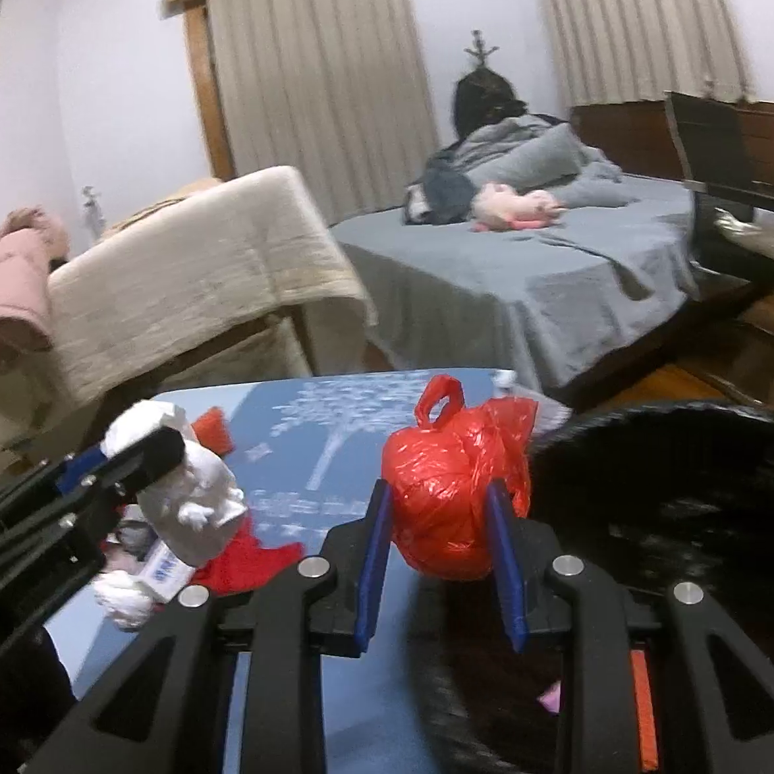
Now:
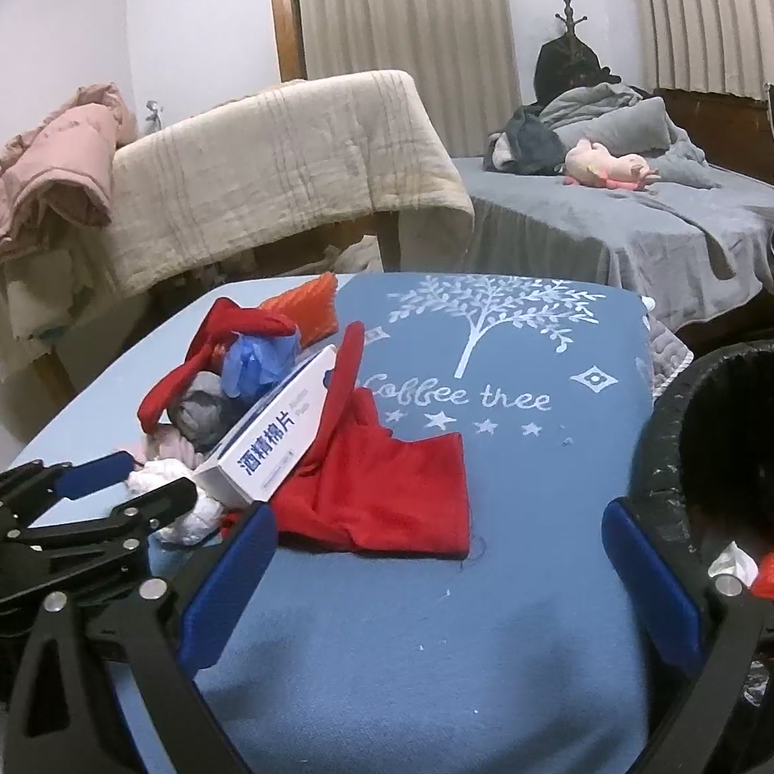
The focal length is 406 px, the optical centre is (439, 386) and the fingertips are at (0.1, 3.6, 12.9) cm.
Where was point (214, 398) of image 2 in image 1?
[141, 523]
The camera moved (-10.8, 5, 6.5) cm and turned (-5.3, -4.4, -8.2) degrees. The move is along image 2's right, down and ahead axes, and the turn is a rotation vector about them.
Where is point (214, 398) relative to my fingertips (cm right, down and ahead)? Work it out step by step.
In image 1: (141, 523)
Lens distortion: too large to triangulate
Depth ≈ 23.5 cm
Right of the camera ≈ -14.7 cm
Down from the camera ≈ 0.7 cm
Offset = (right, down, depth) - fingertips = (-14.7, 0.7, 23.5) - (0.1, 3.6, 12.9) = (-14.8, -2.9, 10.6) cm
Between the fingers? no
